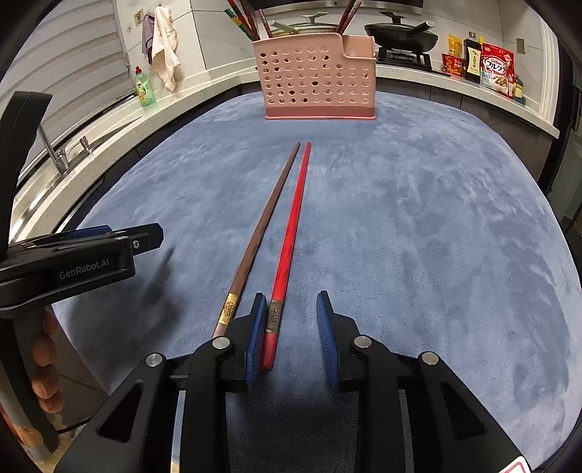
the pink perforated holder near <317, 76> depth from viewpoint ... 26 cm
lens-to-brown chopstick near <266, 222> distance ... 17 cm
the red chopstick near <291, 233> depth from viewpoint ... 16 cm
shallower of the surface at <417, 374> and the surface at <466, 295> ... The surface at <417, 374>
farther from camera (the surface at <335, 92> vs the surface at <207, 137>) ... The surface at <207, 137>
